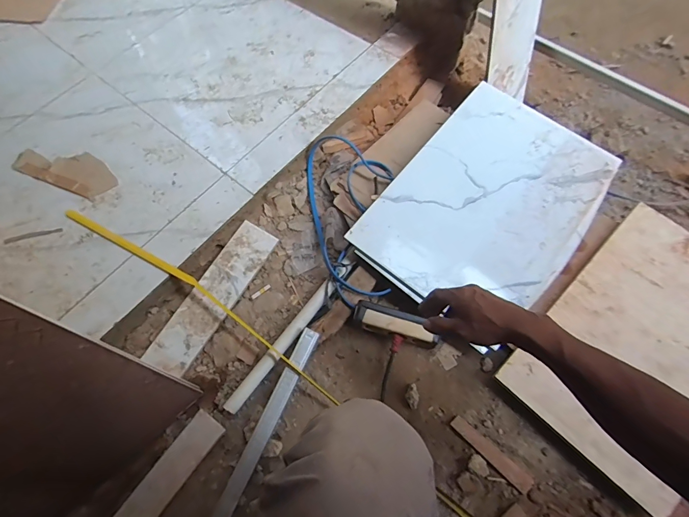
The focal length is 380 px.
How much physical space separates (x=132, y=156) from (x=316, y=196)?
1.371 ft

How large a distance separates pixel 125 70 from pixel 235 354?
79.6cm

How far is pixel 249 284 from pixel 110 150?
0.454 meters

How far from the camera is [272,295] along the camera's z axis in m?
0.779

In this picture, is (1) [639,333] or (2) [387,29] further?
(2) [387,29]

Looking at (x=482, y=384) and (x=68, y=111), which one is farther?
(x=68, y=111)

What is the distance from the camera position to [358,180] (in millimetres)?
826

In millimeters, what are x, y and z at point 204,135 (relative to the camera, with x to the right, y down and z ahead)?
(-318, -279, 868)

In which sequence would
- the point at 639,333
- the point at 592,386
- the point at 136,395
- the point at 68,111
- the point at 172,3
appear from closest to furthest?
1. the point at 592,386
2. the point at 136,395
3. the point at 639,333
4. the point at 68,111
5. the point at 172,3

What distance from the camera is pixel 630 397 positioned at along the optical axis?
14.19 inches

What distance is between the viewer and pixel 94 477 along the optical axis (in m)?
0.624

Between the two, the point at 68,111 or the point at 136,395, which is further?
the point at 68,111

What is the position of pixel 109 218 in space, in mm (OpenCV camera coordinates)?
(-484, -82, 787)

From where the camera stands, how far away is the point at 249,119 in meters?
0.885

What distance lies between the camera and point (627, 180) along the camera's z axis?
93.6cm

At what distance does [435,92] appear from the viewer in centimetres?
96.5

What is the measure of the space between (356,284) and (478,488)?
394 mm

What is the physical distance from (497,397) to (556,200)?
1.330ft

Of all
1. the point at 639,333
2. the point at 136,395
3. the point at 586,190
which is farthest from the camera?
the point at 586,190

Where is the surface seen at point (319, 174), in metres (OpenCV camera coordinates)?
(-0.057, -0.195, 0.882)

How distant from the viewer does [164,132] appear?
87.7 centimetres

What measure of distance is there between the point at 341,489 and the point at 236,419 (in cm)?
47.8

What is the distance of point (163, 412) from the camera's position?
25.64 inches
